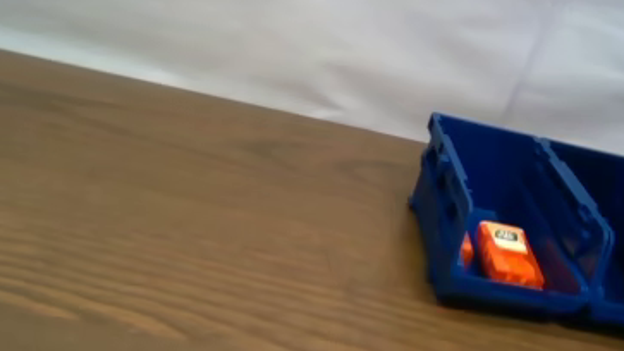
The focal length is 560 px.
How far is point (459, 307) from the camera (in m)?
0.40
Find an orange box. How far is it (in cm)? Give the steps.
Pixel: (507, 260)
Endpoints: (478, 248), (535, 259)
Size in pixels = √((535 − 478)² + (259 − 248)²) = 58 px
Actual size ≈ 4.2 cm
Distance = focal length × actual size ÷ size in pixels = 560 × 4.2 ÷ 58 = 40.6 cm
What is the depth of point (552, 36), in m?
0.55
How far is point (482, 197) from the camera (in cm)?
51.0
